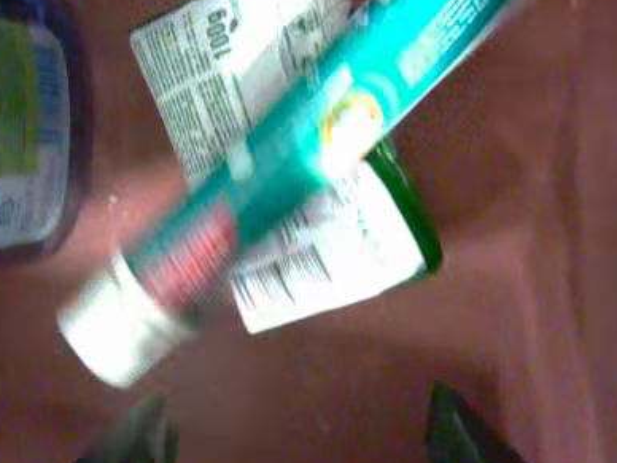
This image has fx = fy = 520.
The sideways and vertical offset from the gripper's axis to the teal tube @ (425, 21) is 3.0 cm right and 6.7 cm up.
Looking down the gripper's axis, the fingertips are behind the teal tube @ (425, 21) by 4.1 cm.
